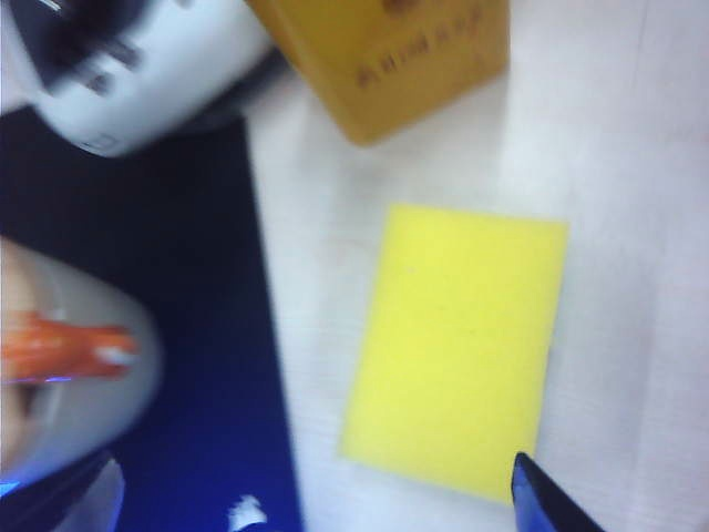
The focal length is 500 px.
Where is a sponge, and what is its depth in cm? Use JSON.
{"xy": [447, 399], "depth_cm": 17.7}
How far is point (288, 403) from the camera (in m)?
0.226
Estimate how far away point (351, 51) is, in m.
0.176
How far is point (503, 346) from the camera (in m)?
0.175
